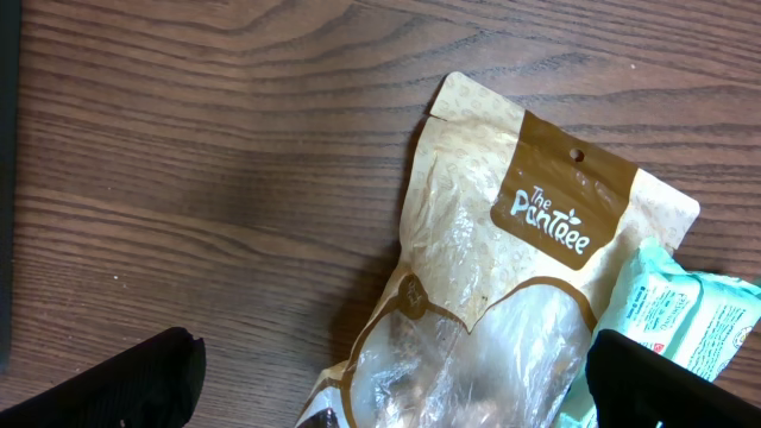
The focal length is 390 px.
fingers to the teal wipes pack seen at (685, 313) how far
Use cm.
Approx. 16.9cm

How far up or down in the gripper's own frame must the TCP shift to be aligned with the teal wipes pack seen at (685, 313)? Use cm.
Down: 4.9cm

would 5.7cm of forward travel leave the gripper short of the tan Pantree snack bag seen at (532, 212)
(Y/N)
Y

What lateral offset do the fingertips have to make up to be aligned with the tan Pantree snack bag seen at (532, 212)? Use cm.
Right: 7.1cm

